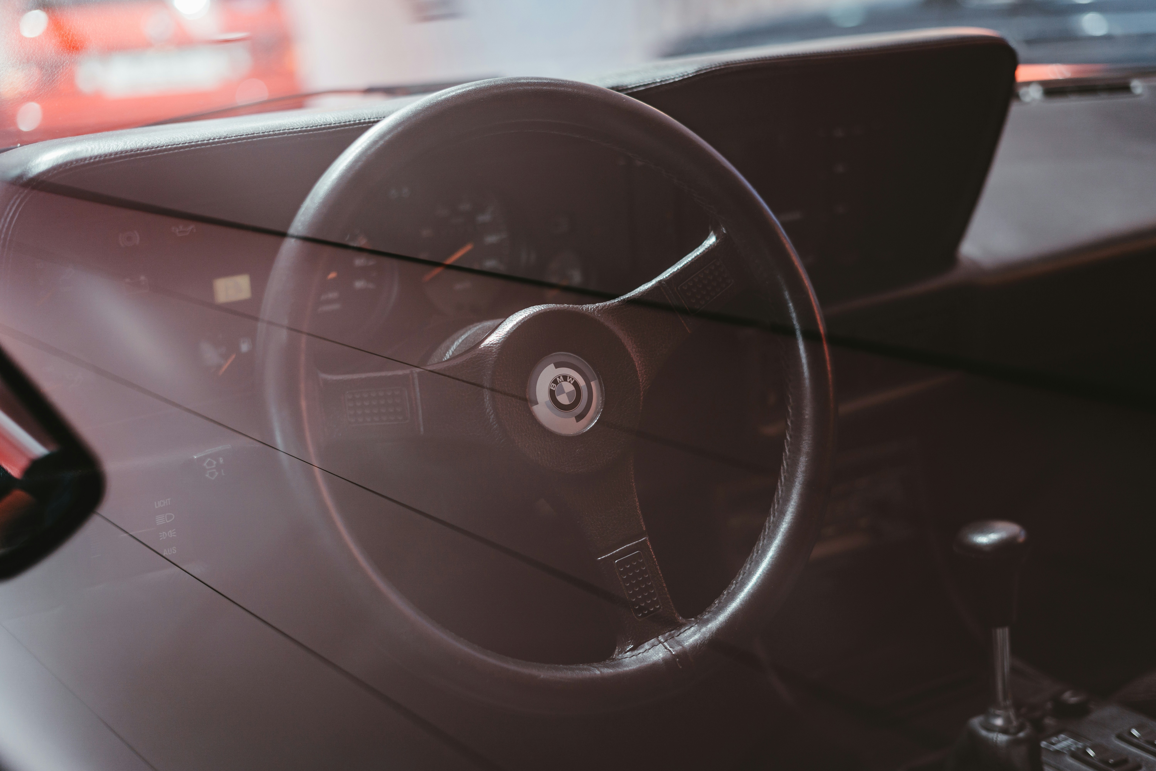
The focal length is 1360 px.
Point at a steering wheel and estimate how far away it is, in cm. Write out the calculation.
Location: (568, 393)
Edges: (438, 93), (688, 680)
Size in the image = sqrt((688 - 438)^2 + (680 - 93)^2) = 638 px
Real size ≈ 37.3 cm
Depth = focal length * real size / size in the image = 1360 * 37.3 / 638 = 79.5 cm
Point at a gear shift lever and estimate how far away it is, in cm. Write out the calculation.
Location: (994, 601)
Edges: (990, 520), (1003, 733)
Size in the image = sqrt((1003 - 990)^2 + (733 - 520)^2) = 213 px
Real size ≈ 15.8 cm
Depth = focal length * real size / size in the image = 1360 * 15.8 / 213 = 100.9 cm
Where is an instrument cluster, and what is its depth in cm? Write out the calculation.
Location: (502, 238)
Edges: (321, 283), (679, 197)
Size in the image = sqrt((679 - 321)^2 + (283 - 197)^2) = 368 px
Real size ≈ 26.4 cm
Depth = focal length * real size / size in the image = 1360 * 26.4 / 368 = 97.6 cm
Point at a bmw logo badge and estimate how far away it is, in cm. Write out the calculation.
Location: (564, 394)
Edges: (549, 355), (580, 432)
Size in the image = sqrt((580 - 549)^2 + (432 - 355)^2) = 83 px
Real size ≈ 4.9 cm
Depth = focal length * real size / size in the image = 1360 * 4.9 / 83 = 80.3 cm
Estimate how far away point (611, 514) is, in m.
0.818
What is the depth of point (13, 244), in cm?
80.6
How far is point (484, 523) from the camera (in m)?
0.915
